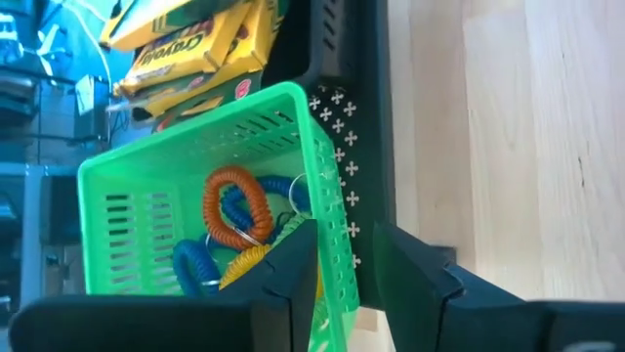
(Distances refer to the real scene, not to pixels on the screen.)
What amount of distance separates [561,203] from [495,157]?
57mm

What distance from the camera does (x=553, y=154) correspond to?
9.47 inches

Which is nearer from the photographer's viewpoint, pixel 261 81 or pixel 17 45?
pixel 261 81

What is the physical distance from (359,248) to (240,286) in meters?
0.110

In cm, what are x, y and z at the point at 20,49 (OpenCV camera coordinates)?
(-305.2, -133.9, 324.2)

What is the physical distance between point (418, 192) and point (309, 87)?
21.1 centimetres

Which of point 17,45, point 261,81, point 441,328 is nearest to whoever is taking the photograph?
point 441,328

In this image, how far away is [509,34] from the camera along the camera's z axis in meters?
0.261

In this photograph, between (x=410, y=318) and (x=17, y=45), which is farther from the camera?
(x=17, y=45)

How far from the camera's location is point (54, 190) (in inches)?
83.72

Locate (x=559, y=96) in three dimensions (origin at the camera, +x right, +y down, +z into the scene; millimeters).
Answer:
(187, -63, 239)

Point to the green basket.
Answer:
(195, 167)

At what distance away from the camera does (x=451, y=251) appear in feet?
0.919

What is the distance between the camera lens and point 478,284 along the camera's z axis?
0.208 feet

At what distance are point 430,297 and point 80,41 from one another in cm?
415.5

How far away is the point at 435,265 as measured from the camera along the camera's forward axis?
0.235ft

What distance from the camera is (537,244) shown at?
24.4cm

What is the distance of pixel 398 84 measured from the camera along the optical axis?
31.7 cm
